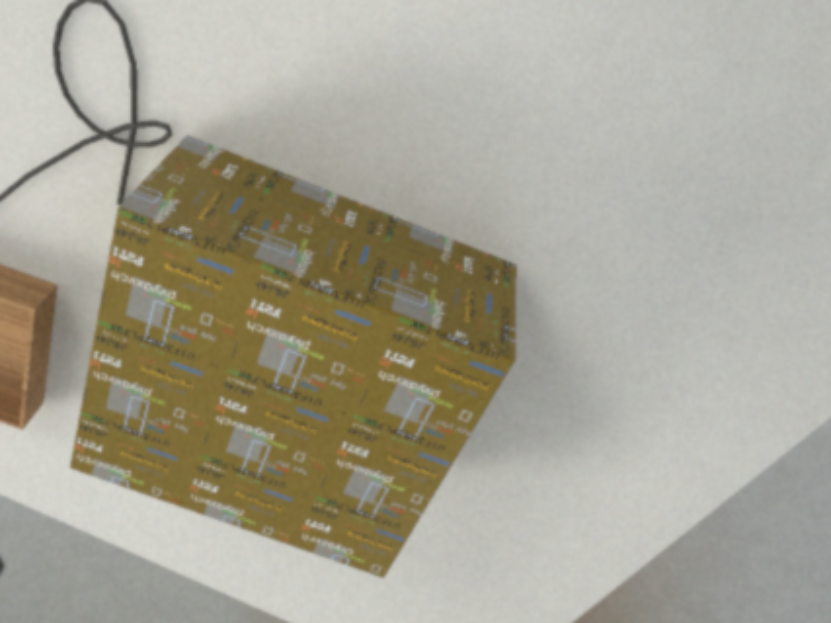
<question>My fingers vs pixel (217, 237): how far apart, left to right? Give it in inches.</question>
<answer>left by 4</answer>
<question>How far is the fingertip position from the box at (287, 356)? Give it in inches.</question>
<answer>11</answer>
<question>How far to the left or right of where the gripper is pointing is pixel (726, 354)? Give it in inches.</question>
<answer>right by 7</answer>
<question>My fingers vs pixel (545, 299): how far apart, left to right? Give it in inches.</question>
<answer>right by 3</answer>
